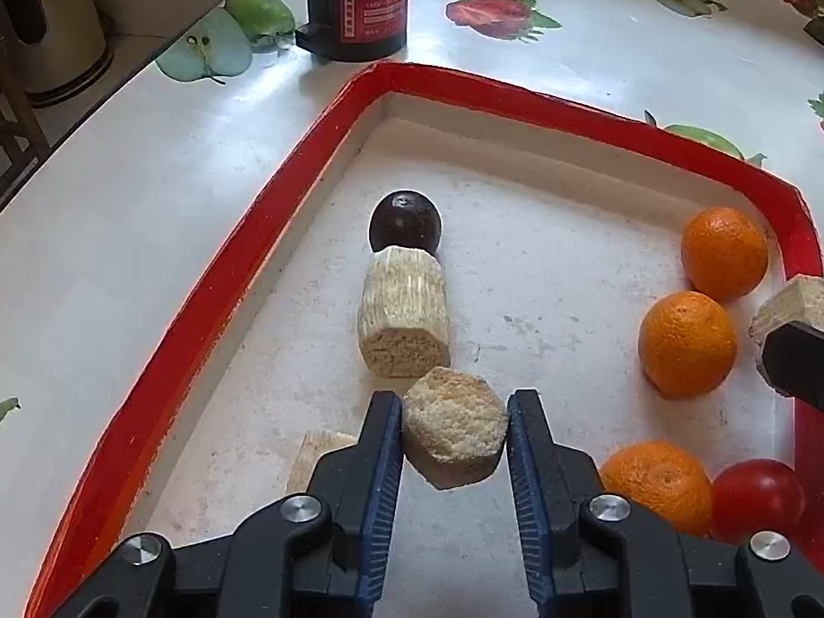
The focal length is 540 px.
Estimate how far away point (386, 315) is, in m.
0.153
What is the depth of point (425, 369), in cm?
16.5
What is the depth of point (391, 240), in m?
0.177
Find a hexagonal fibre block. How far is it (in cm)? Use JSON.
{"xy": [455, 426], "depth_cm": 11.2}
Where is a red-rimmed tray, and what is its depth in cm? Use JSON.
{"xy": [202, 308], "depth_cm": 15.1}
